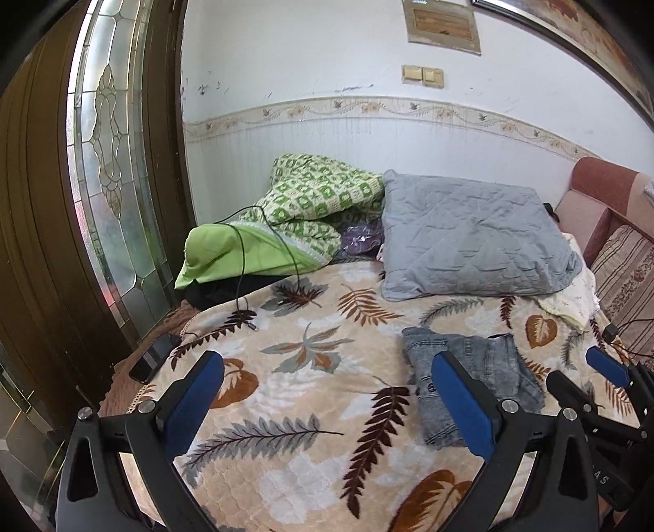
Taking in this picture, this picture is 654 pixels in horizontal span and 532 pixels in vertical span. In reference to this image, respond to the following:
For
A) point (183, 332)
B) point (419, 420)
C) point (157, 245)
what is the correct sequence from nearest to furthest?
point (419, 420) < point (183, 332) < point (157, 245)

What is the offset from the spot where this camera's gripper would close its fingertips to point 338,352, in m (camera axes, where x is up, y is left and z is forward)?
(-0.101, -0.025, 0.334)

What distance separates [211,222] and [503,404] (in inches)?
52.21

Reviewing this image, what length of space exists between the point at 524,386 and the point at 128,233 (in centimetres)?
120.4

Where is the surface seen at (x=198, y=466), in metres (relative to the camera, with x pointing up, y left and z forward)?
(-0.266, 0.184, 0.252)

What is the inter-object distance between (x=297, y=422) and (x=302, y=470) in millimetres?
80

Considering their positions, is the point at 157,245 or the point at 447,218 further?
the point at 157,245

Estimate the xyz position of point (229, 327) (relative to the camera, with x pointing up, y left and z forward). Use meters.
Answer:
(-0.104, 0.219, 0.532)

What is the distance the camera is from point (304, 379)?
40.7 centimetres

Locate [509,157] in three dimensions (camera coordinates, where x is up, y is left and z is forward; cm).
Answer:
(54.7, -80.9, 78.3)

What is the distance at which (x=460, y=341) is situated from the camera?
1.305 feet

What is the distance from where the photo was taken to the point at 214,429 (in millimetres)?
311

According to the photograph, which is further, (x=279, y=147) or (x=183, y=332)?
(x=279, y=147)

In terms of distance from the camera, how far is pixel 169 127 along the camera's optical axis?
0.791m

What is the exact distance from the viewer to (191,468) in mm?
247

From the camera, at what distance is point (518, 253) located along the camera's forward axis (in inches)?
21.29

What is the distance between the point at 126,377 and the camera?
1.244 feet

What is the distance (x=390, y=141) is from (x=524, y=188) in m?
0.552

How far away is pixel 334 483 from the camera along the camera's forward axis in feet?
0.818

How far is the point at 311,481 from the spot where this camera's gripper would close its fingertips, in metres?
0.257

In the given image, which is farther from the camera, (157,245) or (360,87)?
(157,245)

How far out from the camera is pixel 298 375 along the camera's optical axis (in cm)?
42.0

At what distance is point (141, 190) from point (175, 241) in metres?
0.302

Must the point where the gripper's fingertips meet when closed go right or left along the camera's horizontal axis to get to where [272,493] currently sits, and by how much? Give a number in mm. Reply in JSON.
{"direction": "left", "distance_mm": 69}

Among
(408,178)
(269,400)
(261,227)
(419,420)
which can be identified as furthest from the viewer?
(408,178)

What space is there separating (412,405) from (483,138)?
105.2 centimetres

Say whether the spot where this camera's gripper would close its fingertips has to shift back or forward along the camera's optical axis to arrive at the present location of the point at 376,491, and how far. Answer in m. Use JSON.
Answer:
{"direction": "forward", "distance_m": 0.104}
